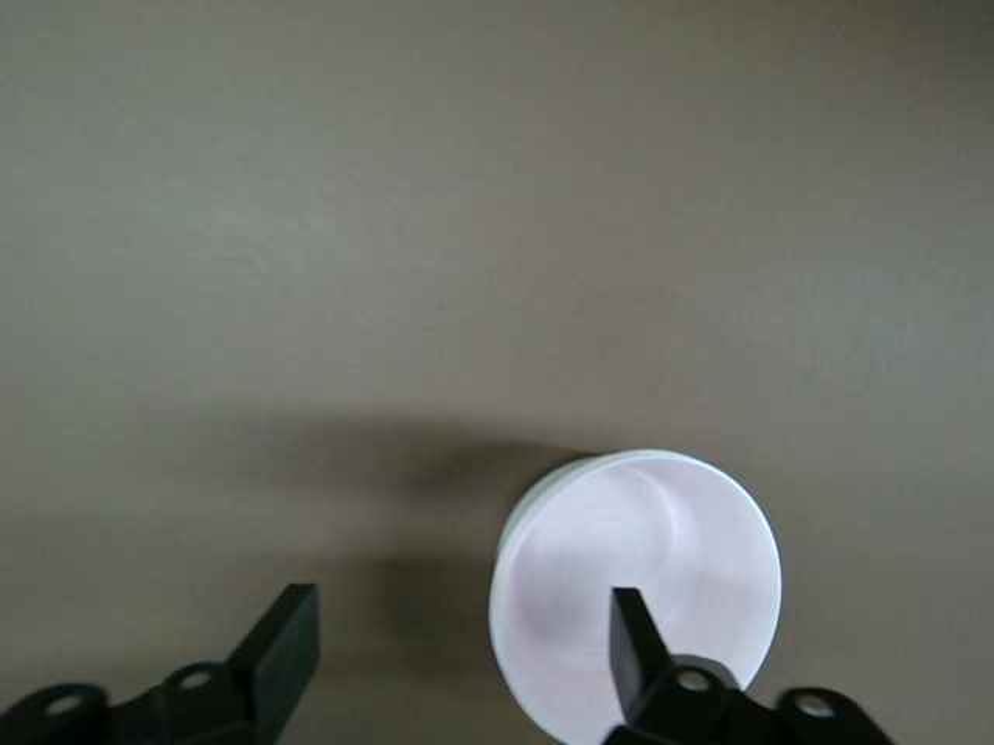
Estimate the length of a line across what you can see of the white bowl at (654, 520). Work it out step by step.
True size ≈ 11.3 cm
Edge pixels: (492, 639), (770, 531)
Apparent size = √((770 - 492)² + (639 - 531)²) = 298 px
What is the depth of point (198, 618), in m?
0.241
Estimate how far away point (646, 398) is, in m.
0.272
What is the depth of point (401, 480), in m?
0.253
